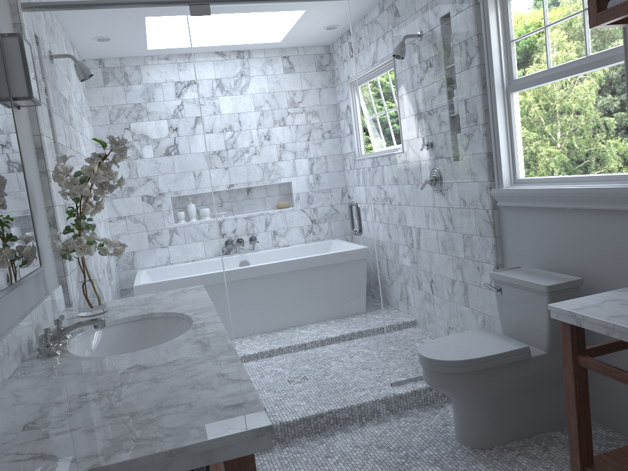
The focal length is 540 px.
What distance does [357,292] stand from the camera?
20.1 feet

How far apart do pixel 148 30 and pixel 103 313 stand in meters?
6.11

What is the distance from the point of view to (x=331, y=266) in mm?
6049

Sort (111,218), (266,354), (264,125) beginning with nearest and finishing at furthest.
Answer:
(266,354)
(111,218)
(264,125)

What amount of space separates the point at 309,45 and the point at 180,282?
4027 millimetres

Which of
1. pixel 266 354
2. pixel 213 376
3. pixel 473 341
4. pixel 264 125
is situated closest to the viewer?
pixel 213 376

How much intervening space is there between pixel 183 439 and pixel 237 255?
559cm

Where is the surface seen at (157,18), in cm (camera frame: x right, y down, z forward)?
(-213, -295, 740)

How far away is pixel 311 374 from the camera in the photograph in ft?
16.2

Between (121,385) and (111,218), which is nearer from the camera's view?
(121,385)

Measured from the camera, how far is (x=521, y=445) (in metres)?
2.47

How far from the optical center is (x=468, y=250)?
223 inches

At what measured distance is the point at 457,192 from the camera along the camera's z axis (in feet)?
19.2

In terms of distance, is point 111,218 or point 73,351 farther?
point 111,218

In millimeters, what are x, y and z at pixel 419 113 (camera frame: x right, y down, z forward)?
(1244, -1431, 6393)

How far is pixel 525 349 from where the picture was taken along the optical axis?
2424 millimetres

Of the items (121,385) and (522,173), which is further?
(522,173)

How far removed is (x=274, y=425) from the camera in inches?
109

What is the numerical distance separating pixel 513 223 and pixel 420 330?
3.12 m

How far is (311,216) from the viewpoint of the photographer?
22.7ft

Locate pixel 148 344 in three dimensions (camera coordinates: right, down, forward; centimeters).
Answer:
(-63, 41, 206)

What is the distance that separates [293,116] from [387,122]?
129 centimetres

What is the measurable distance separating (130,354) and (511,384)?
1.68m
